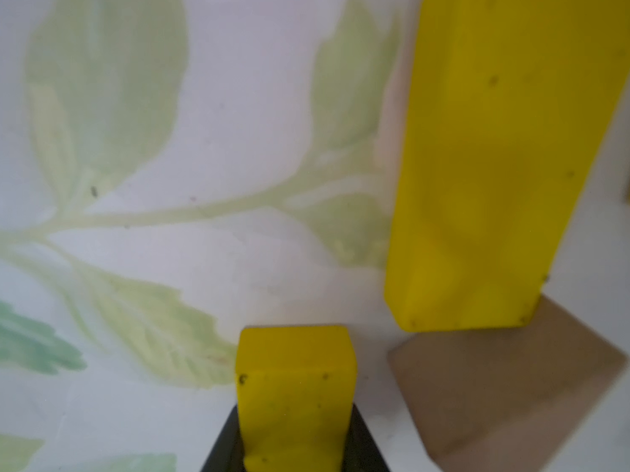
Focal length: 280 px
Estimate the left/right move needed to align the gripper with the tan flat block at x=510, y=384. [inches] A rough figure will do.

right 2

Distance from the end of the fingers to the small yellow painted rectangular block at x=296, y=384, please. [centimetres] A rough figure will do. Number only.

3

